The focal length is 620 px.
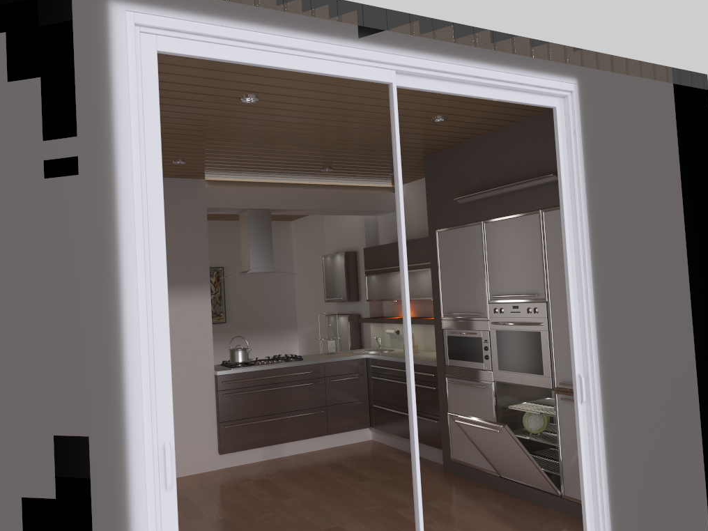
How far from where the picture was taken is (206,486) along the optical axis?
5.19m

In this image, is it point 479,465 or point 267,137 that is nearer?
point 267,137

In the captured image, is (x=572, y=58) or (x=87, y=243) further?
(x=572, y=58)

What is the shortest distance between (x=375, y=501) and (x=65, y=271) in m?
3.28

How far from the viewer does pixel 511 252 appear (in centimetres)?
450

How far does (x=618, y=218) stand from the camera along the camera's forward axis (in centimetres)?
340

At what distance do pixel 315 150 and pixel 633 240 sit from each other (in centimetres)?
251

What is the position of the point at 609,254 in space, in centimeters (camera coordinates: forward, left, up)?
(335, -138, 6)

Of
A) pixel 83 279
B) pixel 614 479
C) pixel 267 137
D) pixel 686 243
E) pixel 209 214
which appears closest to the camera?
pixel 83 279

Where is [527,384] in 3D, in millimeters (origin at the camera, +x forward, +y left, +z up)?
(4383, -1228, -843)

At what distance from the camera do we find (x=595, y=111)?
337cm

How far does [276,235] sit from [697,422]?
664cm

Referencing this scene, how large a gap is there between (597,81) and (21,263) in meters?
2.96

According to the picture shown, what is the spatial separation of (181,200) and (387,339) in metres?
2.84

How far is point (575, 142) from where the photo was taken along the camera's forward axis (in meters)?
3.30

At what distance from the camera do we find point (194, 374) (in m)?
5.64

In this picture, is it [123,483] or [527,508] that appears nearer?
[123,483]

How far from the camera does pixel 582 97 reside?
3.33 metres

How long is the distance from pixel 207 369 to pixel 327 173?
7.05 ft

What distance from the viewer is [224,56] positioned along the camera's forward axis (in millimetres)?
2386

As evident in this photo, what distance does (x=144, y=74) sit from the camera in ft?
7.33

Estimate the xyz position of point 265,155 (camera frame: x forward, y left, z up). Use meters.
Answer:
(4.97, 0.71, 0.89)

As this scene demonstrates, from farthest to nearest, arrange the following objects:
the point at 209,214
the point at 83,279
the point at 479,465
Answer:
the point at 209,214, the point at 479,465, the point at 83,279
